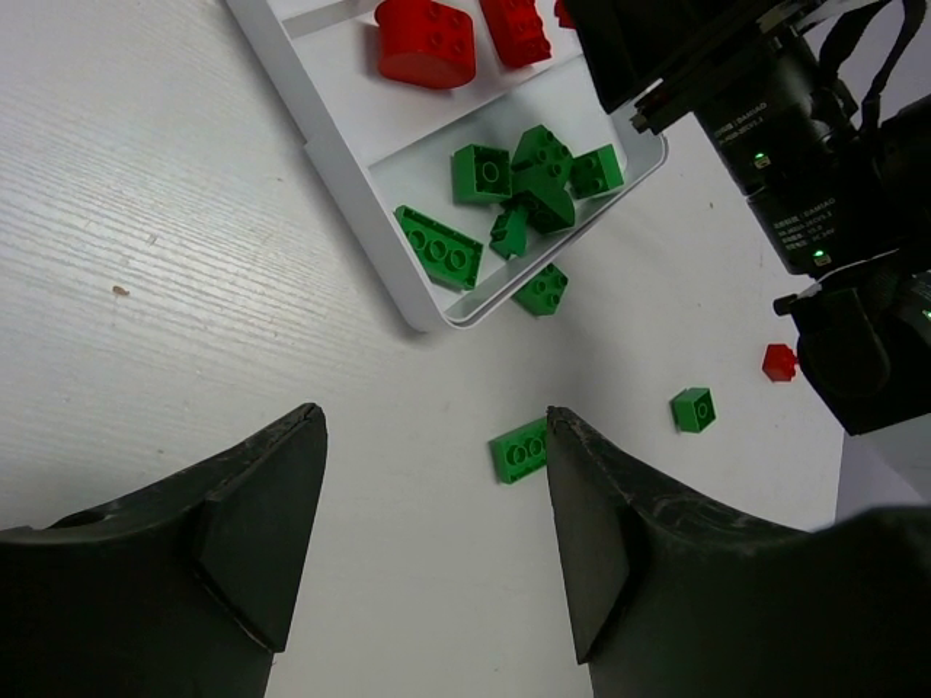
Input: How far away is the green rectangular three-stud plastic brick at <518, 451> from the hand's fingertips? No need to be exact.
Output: about 11 inches
